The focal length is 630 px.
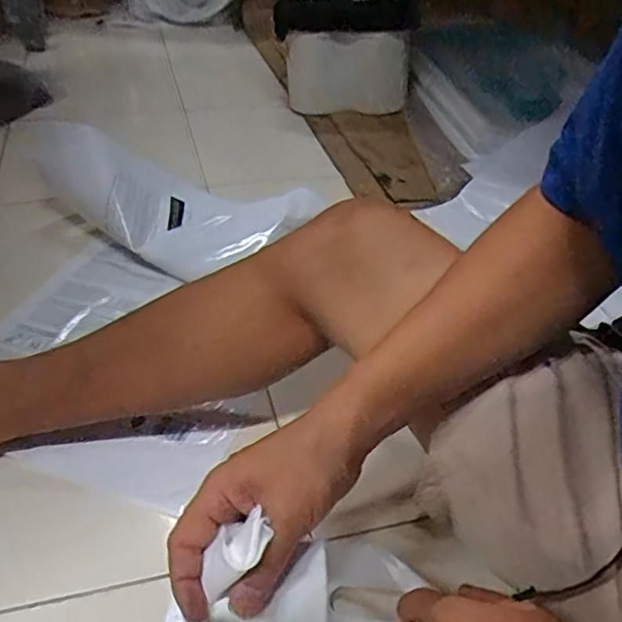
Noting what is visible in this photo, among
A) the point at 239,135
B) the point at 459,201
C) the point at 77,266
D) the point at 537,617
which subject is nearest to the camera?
the point at 537,617

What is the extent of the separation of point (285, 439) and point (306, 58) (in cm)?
96.6

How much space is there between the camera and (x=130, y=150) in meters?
1.247

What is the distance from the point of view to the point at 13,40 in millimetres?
1324

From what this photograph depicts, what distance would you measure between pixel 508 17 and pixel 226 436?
1002 millimetres

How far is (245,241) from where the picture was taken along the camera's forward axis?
2.538 ft

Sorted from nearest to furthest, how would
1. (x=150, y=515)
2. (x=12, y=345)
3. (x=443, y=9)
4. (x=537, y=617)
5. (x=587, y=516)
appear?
(x=537, y=617), (x=587, y=516), (x=150, y=515), (x=12, y=345), (x=443, y=9)

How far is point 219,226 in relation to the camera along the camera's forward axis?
0.785m

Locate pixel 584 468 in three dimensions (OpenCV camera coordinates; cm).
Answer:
(17.8, 10.3, 41.0)

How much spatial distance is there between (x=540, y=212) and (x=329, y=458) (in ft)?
0.659

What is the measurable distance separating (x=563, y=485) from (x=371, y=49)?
1.027 meters

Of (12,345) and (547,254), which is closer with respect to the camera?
(547,254)

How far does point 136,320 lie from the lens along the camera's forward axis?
52.4cm

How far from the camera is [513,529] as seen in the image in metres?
0.414

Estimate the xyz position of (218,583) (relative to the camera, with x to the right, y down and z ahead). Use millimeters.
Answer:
(-50, 146, 339)

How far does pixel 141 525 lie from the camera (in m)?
0.497

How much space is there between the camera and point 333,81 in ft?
4.034

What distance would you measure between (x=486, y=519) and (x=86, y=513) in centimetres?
31.1

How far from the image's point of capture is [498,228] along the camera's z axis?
0.408 metres

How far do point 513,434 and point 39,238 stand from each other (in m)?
0.671

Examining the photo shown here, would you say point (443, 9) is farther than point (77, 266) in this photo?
Yes

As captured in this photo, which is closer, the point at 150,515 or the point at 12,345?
the point at 150,515

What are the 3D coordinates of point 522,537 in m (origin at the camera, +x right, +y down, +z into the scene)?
(0.138, 0.147, 0.410)
